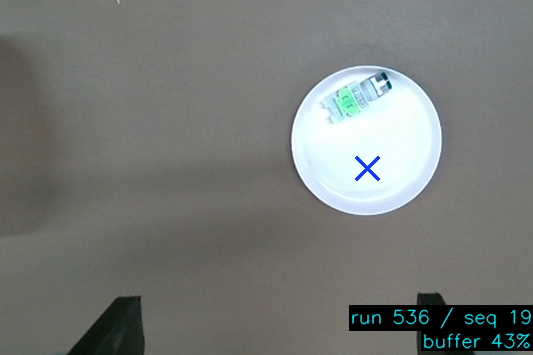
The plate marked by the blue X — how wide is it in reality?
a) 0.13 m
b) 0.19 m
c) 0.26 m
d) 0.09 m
b
